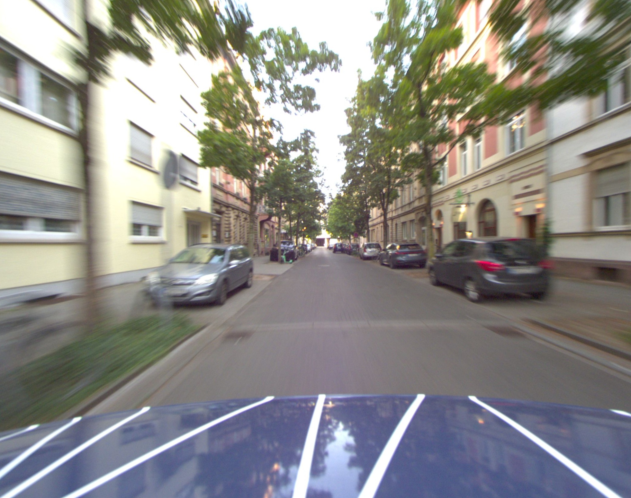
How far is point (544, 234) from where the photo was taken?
35.0ft

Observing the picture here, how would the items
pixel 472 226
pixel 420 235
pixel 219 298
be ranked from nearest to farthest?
pixel 219 298 → pixel 472 226 → pixel 420 235

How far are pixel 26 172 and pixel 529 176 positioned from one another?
15.8m

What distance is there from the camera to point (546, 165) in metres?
10.7

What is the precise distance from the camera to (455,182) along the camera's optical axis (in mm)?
17600

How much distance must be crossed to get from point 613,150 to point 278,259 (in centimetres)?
1787

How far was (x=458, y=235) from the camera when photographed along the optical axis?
1815 cm

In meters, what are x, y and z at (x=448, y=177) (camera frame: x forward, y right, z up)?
(18.85, 8.65, 4.68)

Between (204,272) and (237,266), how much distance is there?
937 mm

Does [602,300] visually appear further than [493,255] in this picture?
Yes

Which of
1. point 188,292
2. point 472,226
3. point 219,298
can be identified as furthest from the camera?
point 472,226

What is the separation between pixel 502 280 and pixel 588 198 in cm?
556

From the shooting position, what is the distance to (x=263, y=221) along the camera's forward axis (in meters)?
33.2

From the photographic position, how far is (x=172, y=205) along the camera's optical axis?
13.1 metres

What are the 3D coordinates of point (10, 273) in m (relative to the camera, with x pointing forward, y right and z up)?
(6.41, -6.54, -0.53)

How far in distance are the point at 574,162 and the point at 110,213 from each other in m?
15.0

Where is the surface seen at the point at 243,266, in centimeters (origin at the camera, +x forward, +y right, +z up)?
(882, -216, -52)

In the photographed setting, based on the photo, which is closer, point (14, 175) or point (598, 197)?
point (14, 175)

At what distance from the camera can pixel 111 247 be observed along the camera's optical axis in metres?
9.35

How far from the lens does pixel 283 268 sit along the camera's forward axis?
18380mm

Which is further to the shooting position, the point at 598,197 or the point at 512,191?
the point at 512,191

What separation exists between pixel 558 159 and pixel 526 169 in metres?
1.63

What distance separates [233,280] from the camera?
26.1 ft
